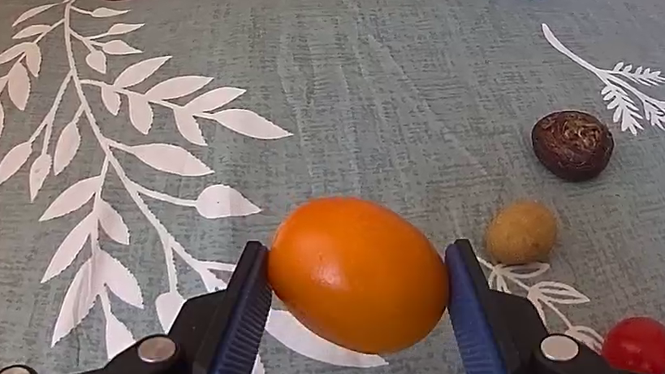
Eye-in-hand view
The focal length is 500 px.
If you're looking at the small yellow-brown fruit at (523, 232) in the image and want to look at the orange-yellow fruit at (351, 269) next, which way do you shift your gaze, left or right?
left

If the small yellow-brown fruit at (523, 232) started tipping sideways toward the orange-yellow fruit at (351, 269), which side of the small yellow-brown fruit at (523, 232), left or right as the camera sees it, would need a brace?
left

